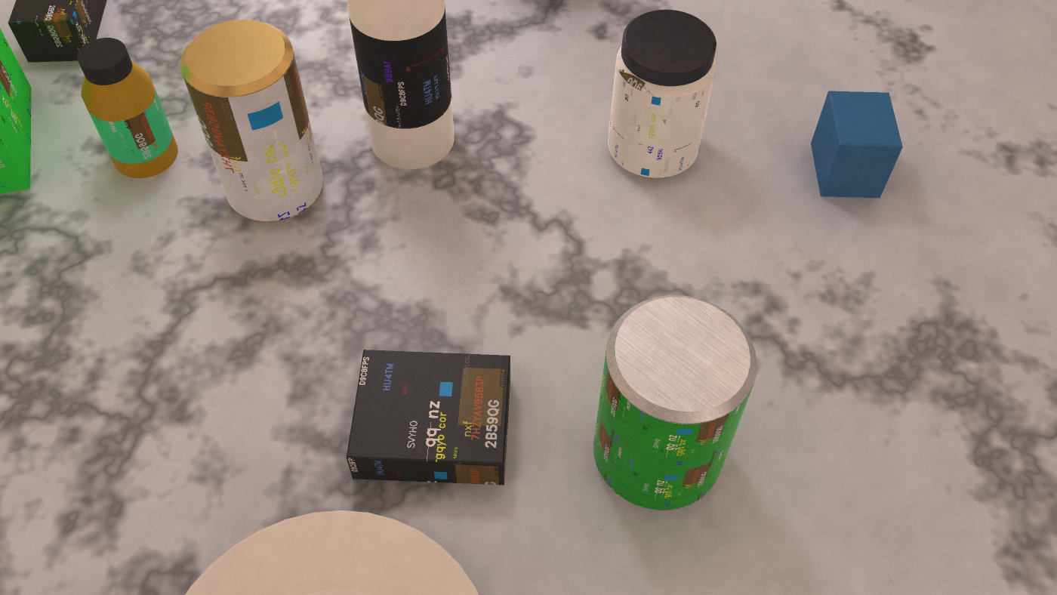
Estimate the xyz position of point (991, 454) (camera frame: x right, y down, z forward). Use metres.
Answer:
(0.268, 0.091, 0.584)

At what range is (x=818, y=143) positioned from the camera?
703 mm

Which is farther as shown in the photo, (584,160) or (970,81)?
(970,81)

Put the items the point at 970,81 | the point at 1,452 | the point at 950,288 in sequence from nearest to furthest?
the point at 1,452 < the point at 950,288 < the point at 970,81

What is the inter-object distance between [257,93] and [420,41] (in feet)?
0.344

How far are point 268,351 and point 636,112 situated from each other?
0.913 feet

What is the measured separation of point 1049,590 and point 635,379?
0.261 m

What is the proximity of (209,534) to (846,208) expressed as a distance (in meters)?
0.458

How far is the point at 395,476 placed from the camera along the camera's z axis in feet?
1.858

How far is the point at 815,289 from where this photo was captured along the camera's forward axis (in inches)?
25.62

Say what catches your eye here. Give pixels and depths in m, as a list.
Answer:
- box (430, 417): 0.563 m
- bottle (125, 109): 0.651 m

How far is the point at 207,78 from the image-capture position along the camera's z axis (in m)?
0.583

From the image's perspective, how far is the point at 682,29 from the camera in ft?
2.108

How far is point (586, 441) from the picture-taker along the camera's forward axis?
58.7 cm

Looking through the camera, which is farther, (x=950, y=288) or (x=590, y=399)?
(x=950, y=288)

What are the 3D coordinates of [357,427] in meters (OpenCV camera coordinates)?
(-0.095, 0.072, 0.559)

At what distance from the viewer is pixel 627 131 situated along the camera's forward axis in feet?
2.208

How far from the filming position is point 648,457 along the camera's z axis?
1.674ft
